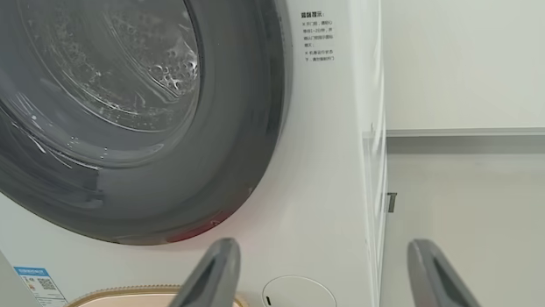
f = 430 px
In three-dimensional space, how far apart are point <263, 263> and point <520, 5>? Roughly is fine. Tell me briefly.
About 732 mm apart.
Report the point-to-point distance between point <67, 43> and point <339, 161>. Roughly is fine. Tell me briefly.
Roughly 339 mm.
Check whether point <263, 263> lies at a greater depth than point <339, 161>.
Yes
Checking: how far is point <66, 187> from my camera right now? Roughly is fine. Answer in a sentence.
That's 534 mm.
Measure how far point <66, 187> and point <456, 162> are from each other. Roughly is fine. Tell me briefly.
Around 858 mm.
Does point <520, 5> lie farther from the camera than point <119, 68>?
Yes
